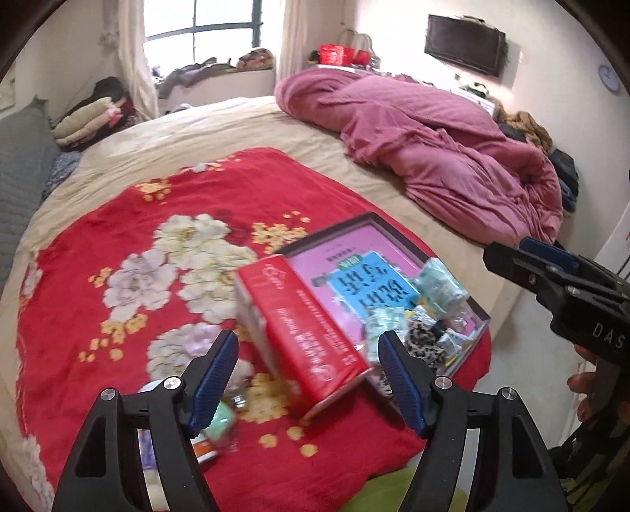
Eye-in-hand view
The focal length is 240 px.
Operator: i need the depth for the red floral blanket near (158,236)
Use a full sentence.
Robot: Along the camera's viewing axis, the red floral blanket near (158,236) is 423 millimeters out.
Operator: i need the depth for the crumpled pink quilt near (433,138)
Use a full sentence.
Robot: Along the camera's viewing axis, the crumpled pink quilt near (433,138) is 517 millimeters out.
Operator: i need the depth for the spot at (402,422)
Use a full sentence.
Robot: Along the camera's viewing axis, the spot at (402,422) is 240 millimeters out.
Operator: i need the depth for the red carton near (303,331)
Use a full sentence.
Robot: Along the camera's viewing axis, the red carton near (303,331) is 236 millimeters out.
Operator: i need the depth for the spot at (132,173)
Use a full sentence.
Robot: Along the camera's viewing axis, the spot at (132,173) is 629 millimeters out.
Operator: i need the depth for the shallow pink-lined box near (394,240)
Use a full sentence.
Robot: Along the camera's viewing axis, the shallow pink-lined box near (394,240) is 440 millimeters out.
